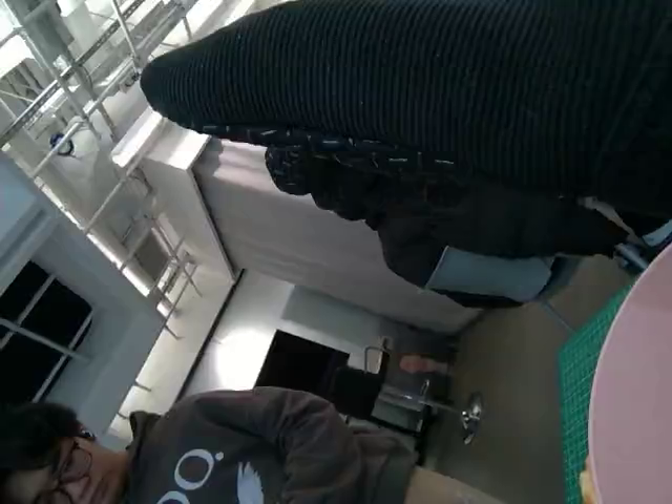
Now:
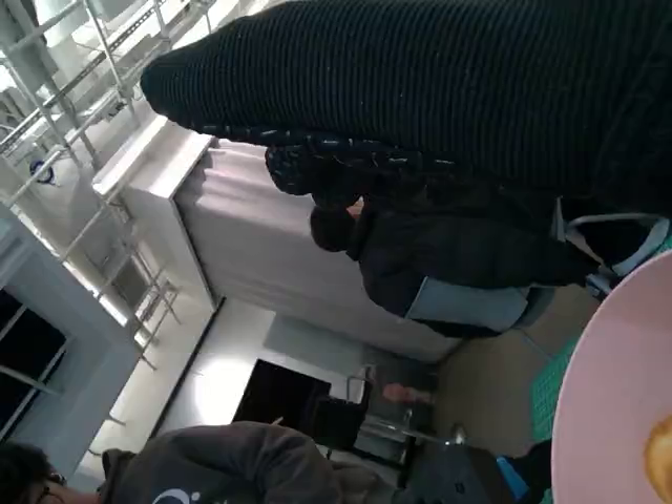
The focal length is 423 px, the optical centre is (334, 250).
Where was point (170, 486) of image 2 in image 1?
[195, 446]
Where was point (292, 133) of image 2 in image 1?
on the gripper
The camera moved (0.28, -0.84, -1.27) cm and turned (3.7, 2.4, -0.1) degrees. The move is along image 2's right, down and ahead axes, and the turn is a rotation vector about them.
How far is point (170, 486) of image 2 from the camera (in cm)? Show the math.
In image 1: (195, 446)
Lens distortion: small
Without the rotation = (195, 446) rotated by (-3.7, -2.4, 0.1) degrees = (170, 483)
Disparity in y = 483 - 486 = -3 px, too small to triangulate
Depth by eye ≈ 69.5 cm
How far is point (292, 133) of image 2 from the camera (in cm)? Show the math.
In image 1: it moves with the camera, so can't triangulate
Depth by eye ≈ 7.3 cm
